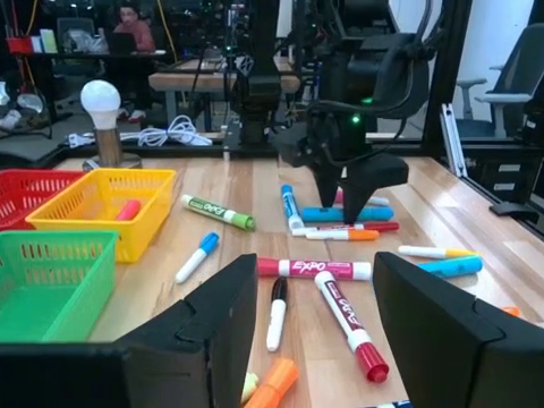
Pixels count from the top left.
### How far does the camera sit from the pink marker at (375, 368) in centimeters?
That's 26.3 cm.

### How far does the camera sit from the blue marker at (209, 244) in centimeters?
That's 41.4 cm.

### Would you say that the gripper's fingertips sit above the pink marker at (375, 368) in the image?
Yes.

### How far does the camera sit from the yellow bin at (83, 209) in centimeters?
That's 45.5 cm.

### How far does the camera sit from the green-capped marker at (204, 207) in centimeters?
That's 49.3 cm.

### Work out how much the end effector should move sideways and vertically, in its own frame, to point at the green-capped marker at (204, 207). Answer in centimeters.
Shift 12.1 cm left and 11.3 cm down.

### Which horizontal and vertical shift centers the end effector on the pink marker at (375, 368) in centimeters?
Shift 5.4 cm right and 14.3 cm down.

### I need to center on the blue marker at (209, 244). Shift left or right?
That's left.

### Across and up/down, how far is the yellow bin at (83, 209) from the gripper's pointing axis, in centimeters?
The alignment correction needed for the yellow bin at (83, 209) in the gripper frame is 26.4 cm left and 10.2 cm down.

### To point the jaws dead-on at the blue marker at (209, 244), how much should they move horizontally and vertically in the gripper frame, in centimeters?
It's 9.8 cm left and 12.5 cm down in the gripper's frame.

